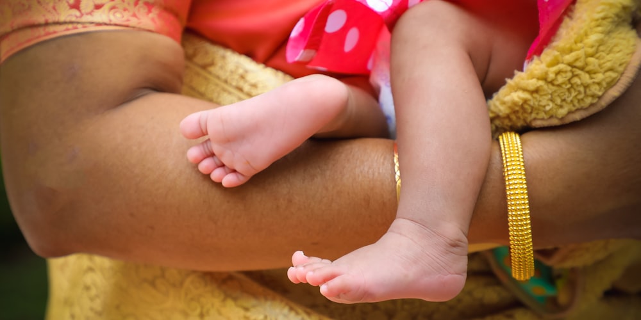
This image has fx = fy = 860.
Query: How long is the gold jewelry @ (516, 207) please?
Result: 2.8 inches
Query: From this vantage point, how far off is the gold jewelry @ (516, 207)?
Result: 15.8 inches
